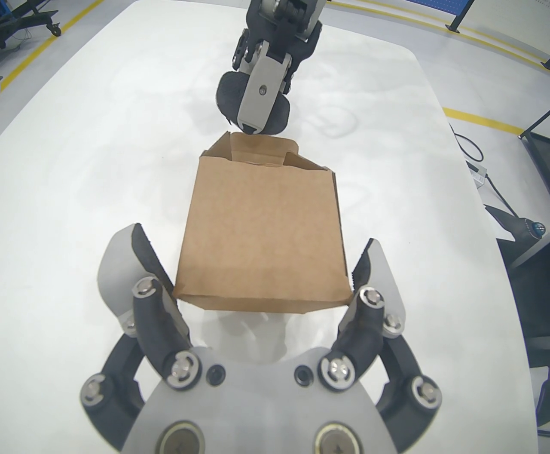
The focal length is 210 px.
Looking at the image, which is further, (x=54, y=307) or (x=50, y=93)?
(x=50, y=93)

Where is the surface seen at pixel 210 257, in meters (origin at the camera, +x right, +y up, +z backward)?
(-0.024, -0.012, -0.092)

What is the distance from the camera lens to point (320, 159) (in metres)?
0.239

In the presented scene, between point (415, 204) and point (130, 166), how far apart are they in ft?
1.024

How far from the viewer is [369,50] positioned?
376 millimetres

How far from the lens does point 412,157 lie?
10.24 inches

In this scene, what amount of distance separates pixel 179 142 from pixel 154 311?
20.7 cm

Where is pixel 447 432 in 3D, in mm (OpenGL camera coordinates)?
(141, -154, -135)

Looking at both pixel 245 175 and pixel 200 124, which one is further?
pixel 200 124

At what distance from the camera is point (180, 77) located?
275 mm

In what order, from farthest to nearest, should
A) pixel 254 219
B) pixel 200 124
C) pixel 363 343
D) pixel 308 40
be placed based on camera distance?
pixel 200 124, pixel 308 40, pixel 254 219, pixel 363 343

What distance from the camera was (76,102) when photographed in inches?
9.38

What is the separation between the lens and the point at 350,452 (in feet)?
0.141

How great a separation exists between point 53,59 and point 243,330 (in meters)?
2.300

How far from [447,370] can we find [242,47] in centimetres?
30.7

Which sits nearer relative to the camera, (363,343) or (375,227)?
(363,343)

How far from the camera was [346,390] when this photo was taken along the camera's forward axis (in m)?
0.054

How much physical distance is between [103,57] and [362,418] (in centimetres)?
46.8

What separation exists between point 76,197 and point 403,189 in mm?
345

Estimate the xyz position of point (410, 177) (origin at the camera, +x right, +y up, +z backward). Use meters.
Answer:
(0.180, 0.065, -0.245)

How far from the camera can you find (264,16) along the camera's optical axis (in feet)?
0.378

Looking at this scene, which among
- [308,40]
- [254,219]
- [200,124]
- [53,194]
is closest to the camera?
[254,219]

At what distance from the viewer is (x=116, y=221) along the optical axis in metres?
0.180
